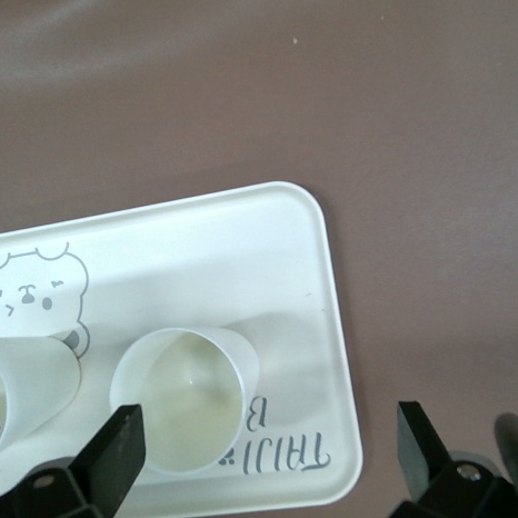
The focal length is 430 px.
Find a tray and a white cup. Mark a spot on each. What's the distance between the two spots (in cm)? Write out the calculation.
Tray: pixel (235, 259), depth ≈ 31.0 cm
White cup: pixel (192, 376), depth ≈ 30.4 cm
Offset in the image plane ≈ 8.8 cm
Depth offset = 31.0 − 30.4 = 0.6 cm
Distance = √(offset in the image plane² + depth offset²) = √(8.8² + 0.6²) = 8.8 cm
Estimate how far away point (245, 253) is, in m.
0.310
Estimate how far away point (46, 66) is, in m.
0.339
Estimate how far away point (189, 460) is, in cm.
24.0
